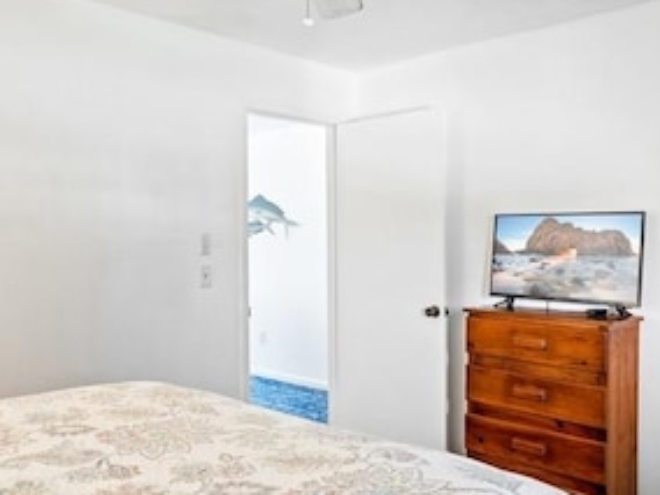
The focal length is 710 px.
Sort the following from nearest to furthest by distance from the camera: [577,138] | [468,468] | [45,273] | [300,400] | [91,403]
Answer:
[468,468], [91,403], [45,273], [577,138], [300,400]

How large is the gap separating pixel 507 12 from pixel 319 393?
335 centimetres

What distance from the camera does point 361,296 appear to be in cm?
402

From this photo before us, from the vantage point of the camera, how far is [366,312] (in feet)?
13.1

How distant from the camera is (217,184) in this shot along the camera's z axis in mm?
3451

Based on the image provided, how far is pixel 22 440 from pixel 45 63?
68.6 inches

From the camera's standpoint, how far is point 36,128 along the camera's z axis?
277 centimetres

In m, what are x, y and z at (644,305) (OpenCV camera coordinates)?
(1.36, 0.25, 3.18)

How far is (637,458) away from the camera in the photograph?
3180 mm

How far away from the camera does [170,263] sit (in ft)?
10.6

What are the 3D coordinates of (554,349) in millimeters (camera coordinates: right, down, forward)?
(934, 430, 3058)

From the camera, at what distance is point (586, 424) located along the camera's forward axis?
9.77ft

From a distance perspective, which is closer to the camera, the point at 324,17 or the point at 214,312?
the point at 324,17

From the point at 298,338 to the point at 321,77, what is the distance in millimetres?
2563

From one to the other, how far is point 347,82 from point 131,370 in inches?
84.3

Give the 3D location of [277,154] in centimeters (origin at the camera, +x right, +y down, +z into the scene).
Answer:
(-48, -83, 623)

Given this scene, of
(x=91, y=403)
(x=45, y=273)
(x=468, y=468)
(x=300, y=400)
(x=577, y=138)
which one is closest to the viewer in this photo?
(x=468, y=468)

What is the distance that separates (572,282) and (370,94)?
166cm

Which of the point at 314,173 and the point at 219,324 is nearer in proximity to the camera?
the point at 219,324

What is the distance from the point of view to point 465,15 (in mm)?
3239

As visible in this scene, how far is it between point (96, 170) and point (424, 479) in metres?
2.14

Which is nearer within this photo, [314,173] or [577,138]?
[577,138]

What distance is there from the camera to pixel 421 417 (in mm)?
3727
